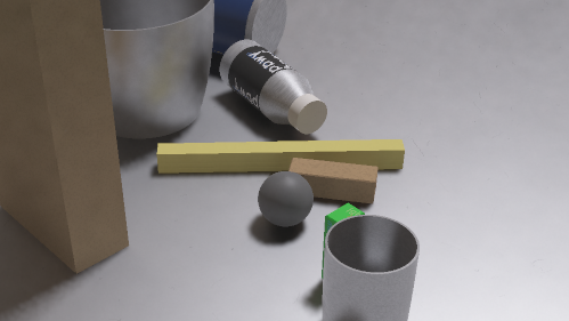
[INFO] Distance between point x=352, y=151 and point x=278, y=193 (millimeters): 99 millimetres
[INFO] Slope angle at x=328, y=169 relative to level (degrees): 0°
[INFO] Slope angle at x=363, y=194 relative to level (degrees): 90°
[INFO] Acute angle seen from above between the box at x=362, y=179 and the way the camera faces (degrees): 81°
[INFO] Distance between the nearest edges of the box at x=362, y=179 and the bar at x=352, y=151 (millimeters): 11 millimetres
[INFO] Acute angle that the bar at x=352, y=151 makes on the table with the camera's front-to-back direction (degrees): 87°
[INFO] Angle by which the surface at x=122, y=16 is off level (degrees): 84°
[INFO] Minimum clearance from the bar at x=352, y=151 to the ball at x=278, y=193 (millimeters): 44 millimetres
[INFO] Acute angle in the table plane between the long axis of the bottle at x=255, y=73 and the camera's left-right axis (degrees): 56°
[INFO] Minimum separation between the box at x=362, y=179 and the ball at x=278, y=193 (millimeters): 12 millimetres
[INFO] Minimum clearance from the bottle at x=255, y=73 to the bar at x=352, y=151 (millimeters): 19 millimetres
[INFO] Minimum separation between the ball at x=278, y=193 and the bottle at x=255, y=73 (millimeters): 79 millimetres
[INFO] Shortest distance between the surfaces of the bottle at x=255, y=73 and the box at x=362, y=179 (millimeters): 46 millimetres
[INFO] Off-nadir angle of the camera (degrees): 56°
